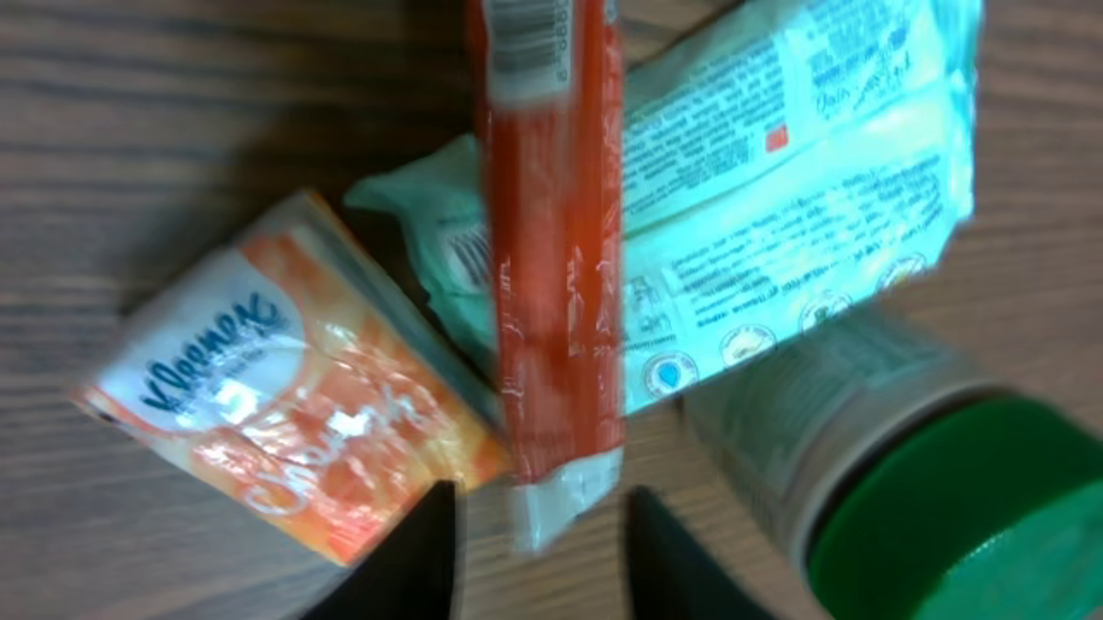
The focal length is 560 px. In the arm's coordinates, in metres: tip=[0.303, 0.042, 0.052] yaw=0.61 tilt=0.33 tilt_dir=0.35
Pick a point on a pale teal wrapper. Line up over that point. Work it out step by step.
Pale teal wrapper: at (778, 224)
Going straight down, the gripper lands at: (494, 385)
Offset right in the image: about 0.062 m
Offset up in the image: about 0.033 m
Image right, in the arm's axes = (cos(yaw), sin(yaw)) = (cos(0.61), sin(0.61)) = (0.820, 0.573)
Image up, in the arm's axes = (-sin(yaw), cos(yaw)) = (-0.573, 0.820)
Move = offset right * image right + offset up * image up = 0.062 * (0.820, 0.573) + 0.033 * (-0.573, 0.820) = (0.032, 0.063) m
Goal = tip + move = (0.303, 0.042) + (0.032, 0.063) = (0.335, 0.105) m
Distance to move = sqrt(0.032^2 + 0.063^2) = 0.071 m
Lined up to begin with (within 0.02 m)? 0.071 >= 0.02, so no
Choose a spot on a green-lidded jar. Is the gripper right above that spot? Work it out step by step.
Green-lidded jar: at (965, 515)
Going straight down, the gripper lands at: (494, 385)
Offset right in the image: about 0.073 m
Offset up in the image: about -0.005 m
Image right, in the arm's axes = (cos(yaw), sin(yaw)) = (cos(0.61), sin(0.61)) = (0.820, 0.573)
Image up, in the arm's axes = (-sin(yaw), cos(yaw)) = (-0.573, 0.820)
Move = offset right * image right + offset up * image up = 0.073 * (0.820, 0.573) + (-0.005) * (-0.573, 0.820) = (0.063, 0.038) m
Goal = tip + move = (0.303, 0.042) + (0.063, 0.038) = (0.366, 0.080) m
Distance to move = sqrt(0.063^2 + 0.038^2) = 0.074 m
Lined up (within 0.02 m)? 0.074 >= 0.02, so no
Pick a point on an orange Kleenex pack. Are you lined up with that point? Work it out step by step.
Orange Kleenex pack: at (295, 414)
Going straight down, the gripper lands at: (494, 385)
Offset right in the image: about -0.040 m
Offset up in the image: about 0.007 m, after correcting for the viewing angle (in raw pixels, the point is below the landing spot)
Image right, in the arm's axes = (cos(yaw), sin(yaw)) = (cos(0.61), sin(0.61)) = (0.820, 0.573)
Image up, in the arm's axes = (-sin(yaw), cos(yaw)) = (-0.573, 0.820)
Move = offset right * image right + offset up * image up = -0.040 * (0.820, 0.573) + 0.007 * (-0.573, 0.820) = (-0.037, -0.017) m
Goal = tip + move = (0.303, 0.042) + (-0.037, -0.017) = (0.266, 0.025) m
Distance to move = sqrt((-0.037)^2 + (-0.017)^2) = 0.041 m
Lined up (within 0.02 m)? 0.041 >= 0.02, so no
